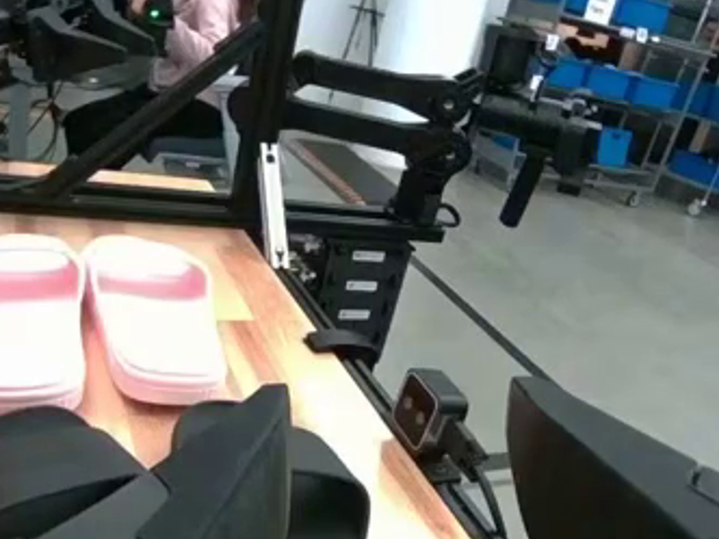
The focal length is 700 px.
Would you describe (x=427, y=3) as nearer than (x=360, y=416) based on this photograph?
No

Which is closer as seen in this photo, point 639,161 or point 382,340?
point 382,340

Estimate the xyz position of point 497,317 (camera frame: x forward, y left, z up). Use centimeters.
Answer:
(315.4, -61.3, -21.5)

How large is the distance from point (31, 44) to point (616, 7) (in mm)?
5112

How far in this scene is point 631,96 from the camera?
5.267m

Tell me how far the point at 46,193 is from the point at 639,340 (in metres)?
3.019

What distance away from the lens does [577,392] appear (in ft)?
8.753

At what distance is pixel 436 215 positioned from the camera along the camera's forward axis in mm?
978

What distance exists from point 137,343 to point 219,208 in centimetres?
39.4

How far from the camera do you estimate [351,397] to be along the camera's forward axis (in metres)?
0.558

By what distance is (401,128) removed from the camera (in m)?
0.898

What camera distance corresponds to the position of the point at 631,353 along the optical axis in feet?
10.160

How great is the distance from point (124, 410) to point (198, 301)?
0.127m

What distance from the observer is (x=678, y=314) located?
3.725 metres

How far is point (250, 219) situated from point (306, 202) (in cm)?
10.9

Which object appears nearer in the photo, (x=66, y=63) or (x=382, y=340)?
(x=66, y=63)

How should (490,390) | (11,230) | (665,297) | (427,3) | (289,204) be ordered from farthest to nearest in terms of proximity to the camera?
(427,3) → (665,297) → (490,390) → (289,204) → (11,230)

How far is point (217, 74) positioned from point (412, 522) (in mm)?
535

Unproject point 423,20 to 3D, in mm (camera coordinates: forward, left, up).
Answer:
(4540, -404, 1589)

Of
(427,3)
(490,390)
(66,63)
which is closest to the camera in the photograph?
(66,63)

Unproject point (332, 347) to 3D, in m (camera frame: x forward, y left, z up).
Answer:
(0.617, 0.024, -0.069)

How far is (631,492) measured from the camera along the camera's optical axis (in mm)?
70

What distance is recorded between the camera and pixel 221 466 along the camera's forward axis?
7.3cm
